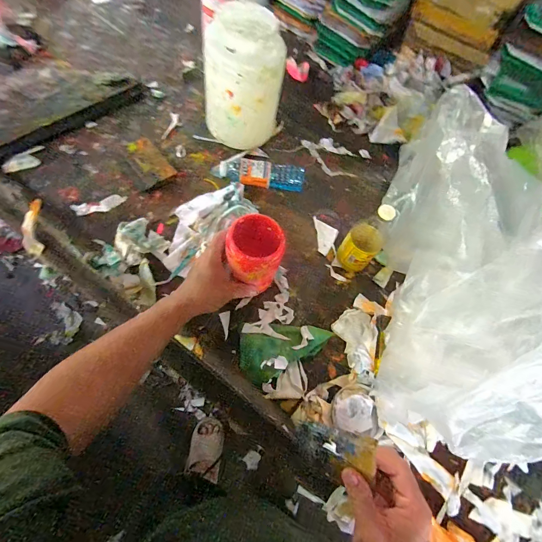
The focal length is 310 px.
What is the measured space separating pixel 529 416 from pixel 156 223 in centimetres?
67.1

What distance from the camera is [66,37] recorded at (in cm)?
88.4

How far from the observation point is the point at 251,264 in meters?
0.47

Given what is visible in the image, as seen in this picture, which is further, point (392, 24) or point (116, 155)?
point (392, 24)

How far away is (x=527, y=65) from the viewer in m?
0.74

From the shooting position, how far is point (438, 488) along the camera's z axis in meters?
0.50

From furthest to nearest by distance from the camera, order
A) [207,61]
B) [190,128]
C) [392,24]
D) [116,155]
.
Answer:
[392,24]
[190,128]
[116,155]
[207,61]

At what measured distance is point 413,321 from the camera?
0.47m

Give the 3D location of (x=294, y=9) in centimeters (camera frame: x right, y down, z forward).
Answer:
(7.8, -88.2, 104.3)

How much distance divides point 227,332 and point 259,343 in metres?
0.06

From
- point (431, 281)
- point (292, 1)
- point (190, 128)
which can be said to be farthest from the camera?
point (292, 1)

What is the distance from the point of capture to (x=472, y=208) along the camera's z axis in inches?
17.04

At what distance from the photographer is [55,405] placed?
14.42 inches

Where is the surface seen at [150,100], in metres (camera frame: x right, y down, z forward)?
(-0.308, -0.437, 0.791)

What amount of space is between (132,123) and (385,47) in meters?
0.76

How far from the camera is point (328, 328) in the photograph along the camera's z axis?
593 mm

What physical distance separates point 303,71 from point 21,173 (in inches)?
31.30

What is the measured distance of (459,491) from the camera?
19.79 inches

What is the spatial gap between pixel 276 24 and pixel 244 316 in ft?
1.84

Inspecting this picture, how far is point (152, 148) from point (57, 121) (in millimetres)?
223

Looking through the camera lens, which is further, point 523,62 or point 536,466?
point 523,62

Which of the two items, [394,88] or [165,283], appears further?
[394,88]

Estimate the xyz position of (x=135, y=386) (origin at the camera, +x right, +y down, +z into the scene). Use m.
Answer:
(-0.196, 0.167, 0.447)
